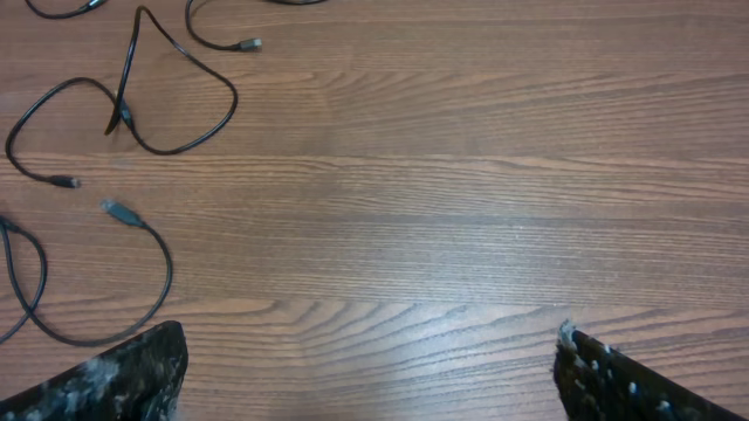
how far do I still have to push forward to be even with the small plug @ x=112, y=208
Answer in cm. 28.9
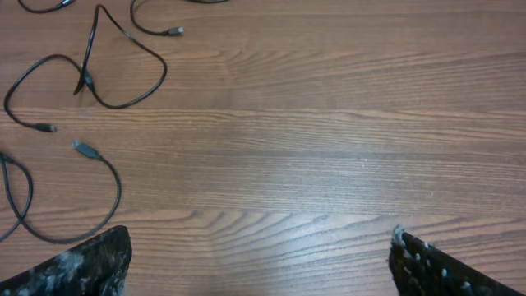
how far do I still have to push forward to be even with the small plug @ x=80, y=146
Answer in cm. 28.9
